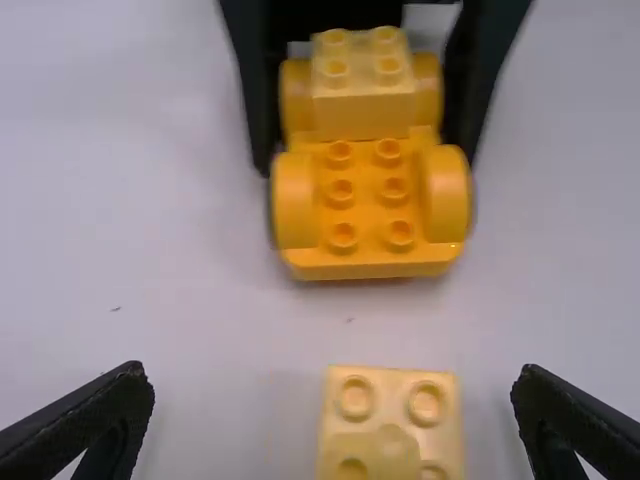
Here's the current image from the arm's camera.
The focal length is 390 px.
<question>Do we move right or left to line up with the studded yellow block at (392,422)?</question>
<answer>right</answer>
